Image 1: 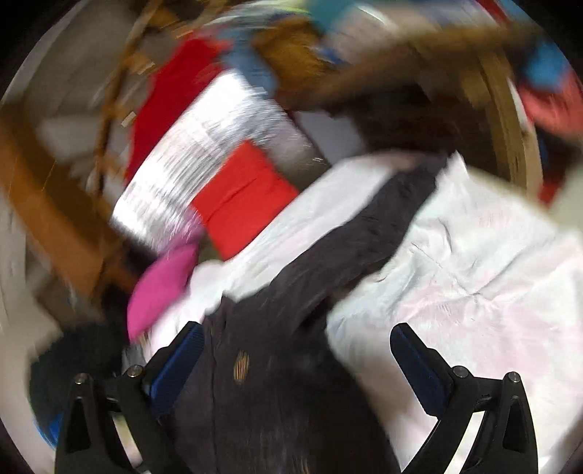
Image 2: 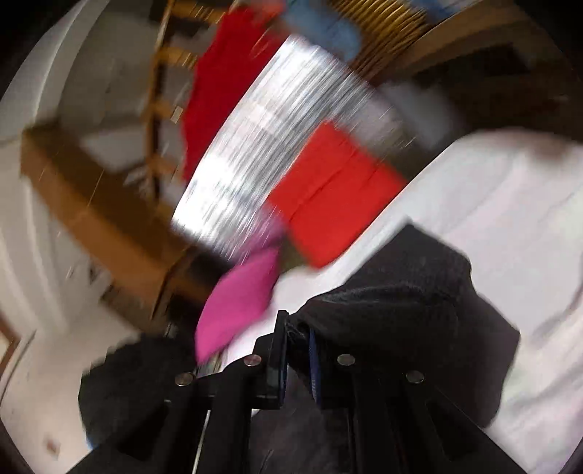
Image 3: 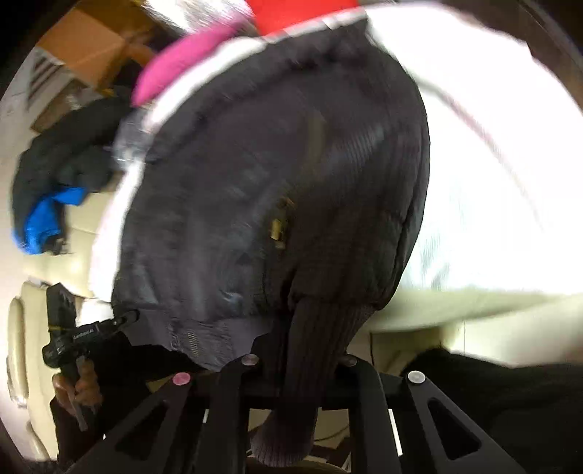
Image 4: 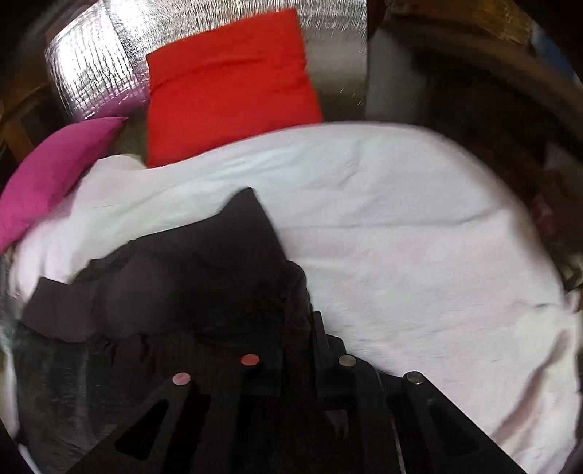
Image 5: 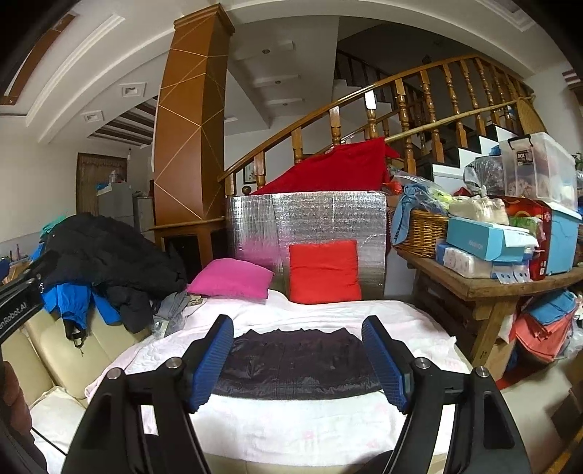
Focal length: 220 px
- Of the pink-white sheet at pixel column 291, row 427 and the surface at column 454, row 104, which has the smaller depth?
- In the comparison between the pink-white sheet at pixel column 291, row 427 and the surface at column 454, row 104, the closer to the camera is the pink-white sheet at pixel column 291, row 427.
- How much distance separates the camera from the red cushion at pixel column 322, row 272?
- From the look of it, the red cushion at pixel column 322, row 272 is 1222mm from the camera.
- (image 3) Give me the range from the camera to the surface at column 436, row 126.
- In camera coordinates, the surface at column 436, row 126 has a depth of 146mm.
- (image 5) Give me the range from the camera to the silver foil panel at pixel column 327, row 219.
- The estimated depth of the silver foil panel at pixel column 327, row 219 from the camera is 1301mm.
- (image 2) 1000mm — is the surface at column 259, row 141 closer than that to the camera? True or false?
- True
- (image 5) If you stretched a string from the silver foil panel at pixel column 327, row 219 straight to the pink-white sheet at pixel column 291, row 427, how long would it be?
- Going straight from the silver foil panel at pixel column 327, row 219 to the pink-white sheet at pixel column 291, row 427 covers 1101mm.
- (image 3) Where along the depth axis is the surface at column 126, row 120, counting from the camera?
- From the look of it, the surface at column 126, row 120 is 539mm from the camera.
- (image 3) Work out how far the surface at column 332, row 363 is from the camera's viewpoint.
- The scene depth at the surface at column 332, row 363 is 76mm.
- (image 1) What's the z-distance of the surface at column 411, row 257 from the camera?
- From where the picture was taken, the surface at column 411, row 257 is about 282mm away.
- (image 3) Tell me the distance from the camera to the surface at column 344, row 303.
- Relative to the camera, the surface at column 344, row 303 sits at a depth of 85mm.
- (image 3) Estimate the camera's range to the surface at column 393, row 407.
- The z-distance from the camera to the surface at column 393, row 407 is 62mm.
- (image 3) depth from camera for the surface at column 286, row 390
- In camera coordinates, the surface at column 286, row 390 has a depth of 70mm.
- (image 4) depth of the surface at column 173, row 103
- From the lens, the surface at column 173, row 103 is about 337mm away.
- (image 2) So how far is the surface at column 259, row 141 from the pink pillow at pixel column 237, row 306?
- The real-world distance between the surface at column 259, row 141 and the pink pillow at pixel column 237, row 306 is approximately 581mm.
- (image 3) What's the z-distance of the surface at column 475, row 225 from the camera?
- The estimated depth of the surface at column 475, row 225 from the camera is 119mm.
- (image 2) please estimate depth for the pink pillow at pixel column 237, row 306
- The estimated depth of the pink pillow at pixel column 237, row 306 from the camera is 639mm.
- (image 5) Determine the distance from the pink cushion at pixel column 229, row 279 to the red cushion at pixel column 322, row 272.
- The vector from the pink cushion at pixel column 229, row 279 to the red cushion at pixel column 322, row 272 has a length of 504mm.
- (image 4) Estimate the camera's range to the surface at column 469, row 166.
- The surface at column 469, row 166 sits 266mm from the camera.
